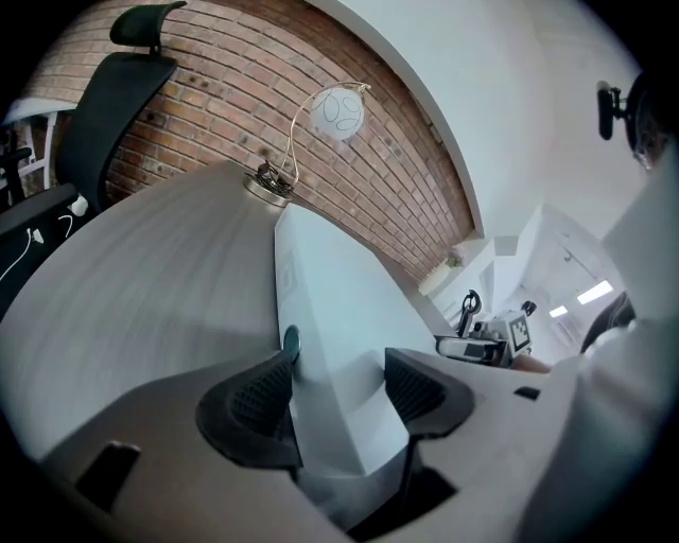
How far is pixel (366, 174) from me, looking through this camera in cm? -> 67.6
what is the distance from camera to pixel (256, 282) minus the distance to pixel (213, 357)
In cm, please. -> 8.4
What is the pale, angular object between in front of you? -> Your two black gripper fingers
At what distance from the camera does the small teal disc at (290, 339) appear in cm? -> 10.3
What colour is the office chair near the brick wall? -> The office chair is black.
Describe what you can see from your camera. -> A fisheye view shows a gripper with black fingers around a pale, angular box-like object at a grey table, with a round-shaded lamp, a brick wall, an office chair and a white room beyond.
